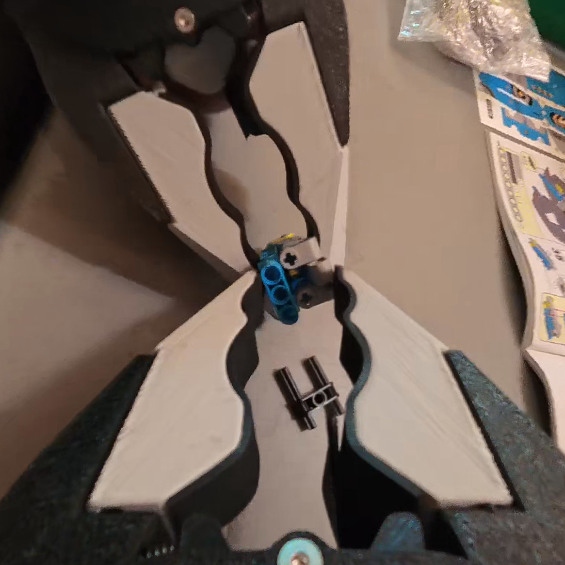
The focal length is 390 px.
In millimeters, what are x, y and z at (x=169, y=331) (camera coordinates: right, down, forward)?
(-49, 23, 175)

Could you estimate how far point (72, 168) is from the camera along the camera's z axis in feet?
0.622

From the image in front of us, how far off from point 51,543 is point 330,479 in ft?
0.457

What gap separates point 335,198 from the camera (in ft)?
0.501

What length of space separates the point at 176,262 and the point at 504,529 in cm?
16.4

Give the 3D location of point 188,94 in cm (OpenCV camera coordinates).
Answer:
(-3.9, -7.8, 17.5)

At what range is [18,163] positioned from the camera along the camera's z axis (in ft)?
0.593

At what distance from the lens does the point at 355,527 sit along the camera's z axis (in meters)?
0.167

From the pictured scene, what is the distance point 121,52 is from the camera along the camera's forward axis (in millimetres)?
129

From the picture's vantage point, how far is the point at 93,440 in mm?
73

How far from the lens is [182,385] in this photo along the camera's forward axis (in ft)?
0.277

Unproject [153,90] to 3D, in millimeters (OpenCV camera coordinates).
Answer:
(-43, -63, 140)

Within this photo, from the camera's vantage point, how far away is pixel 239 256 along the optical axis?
156 mm

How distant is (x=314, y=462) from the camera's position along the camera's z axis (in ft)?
0.569
